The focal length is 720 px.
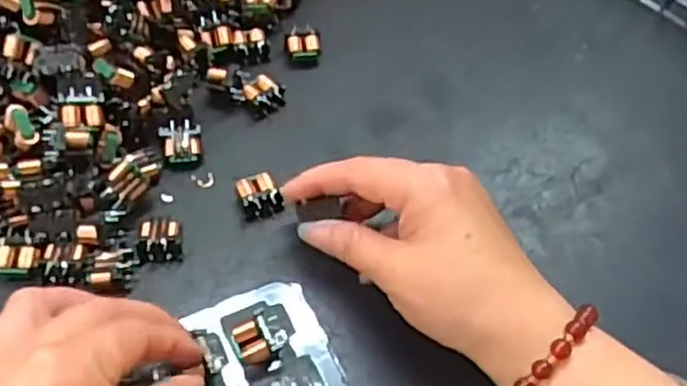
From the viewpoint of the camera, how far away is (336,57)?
44.6 centimetres

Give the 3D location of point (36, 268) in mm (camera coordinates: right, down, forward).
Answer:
(-144, 35, 338)

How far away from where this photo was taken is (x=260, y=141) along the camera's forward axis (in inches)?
15.98

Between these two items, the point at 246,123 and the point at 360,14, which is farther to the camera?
the point at 360,14

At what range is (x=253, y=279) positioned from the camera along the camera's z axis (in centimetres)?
35.2

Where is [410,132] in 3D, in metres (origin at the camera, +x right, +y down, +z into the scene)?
(0.038, -0.035, 0.413)

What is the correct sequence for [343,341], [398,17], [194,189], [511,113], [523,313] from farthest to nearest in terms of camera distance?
1. [398,17]
2. [511,113]
3. [194,189]
4. [343,341]
5. [523,313]

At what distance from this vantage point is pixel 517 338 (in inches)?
11.19

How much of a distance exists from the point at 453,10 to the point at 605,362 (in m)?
0.28

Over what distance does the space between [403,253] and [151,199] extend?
0.477 ft

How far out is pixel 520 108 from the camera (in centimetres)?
43.7

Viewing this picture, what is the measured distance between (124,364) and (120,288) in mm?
93

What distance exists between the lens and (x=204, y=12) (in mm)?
431

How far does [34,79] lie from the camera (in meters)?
0.37

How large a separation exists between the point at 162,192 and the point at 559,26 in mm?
284

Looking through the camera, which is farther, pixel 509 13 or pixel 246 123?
pixel 509 13

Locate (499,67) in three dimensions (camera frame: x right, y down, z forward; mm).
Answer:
(99, -79, 455)

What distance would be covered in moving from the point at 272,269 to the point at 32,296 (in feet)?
0.38

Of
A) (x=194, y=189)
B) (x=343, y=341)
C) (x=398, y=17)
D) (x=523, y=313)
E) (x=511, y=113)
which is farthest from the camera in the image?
(x=398, y=17)

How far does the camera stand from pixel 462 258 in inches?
11.51

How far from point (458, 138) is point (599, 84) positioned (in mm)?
107

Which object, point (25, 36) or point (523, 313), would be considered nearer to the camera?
point (523, 313)

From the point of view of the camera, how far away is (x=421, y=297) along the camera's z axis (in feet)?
0.98
